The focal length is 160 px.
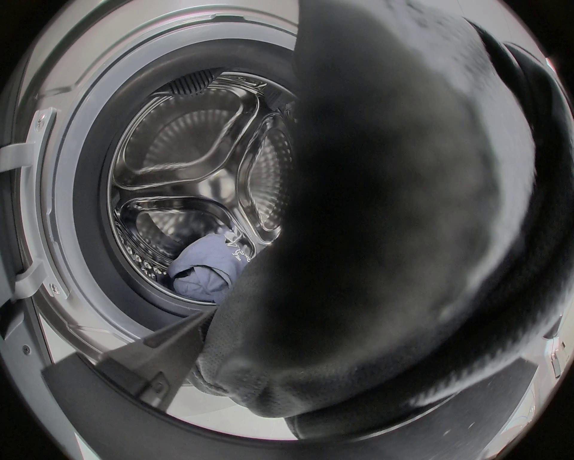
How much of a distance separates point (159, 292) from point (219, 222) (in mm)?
268

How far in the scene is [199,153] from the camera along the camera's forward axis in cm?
30.0

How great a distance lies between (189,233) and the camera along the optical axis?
380 mm

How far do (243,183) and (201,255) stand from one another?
21.8cm

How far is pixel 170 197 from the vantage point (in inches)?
12.01

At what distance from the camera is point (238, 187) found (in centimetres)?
37.3

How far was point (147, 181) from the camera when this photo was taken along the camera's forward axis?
265 millimetres

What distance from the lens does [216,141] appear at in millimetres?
315

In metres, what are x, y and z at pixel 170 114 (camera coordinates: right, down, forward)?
(-0.264, -0.261, 0.249)

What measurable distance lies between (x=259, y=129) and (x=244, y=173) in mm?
125

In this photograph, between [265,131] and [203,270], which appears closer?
[203,270]

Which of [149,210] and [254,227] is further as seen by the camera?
[254,227]

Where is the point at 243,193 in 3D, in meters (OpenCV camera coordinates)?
(-0.112, -0.092, 0.389)

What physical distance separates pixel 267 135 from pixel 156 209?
343 millimetres

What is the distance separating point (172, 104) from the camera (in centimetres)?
24.0

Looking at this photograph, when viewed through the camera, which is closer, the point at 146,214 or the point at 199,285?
the point at 199,285

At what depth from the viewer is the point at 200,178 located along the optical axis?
0.317 metres
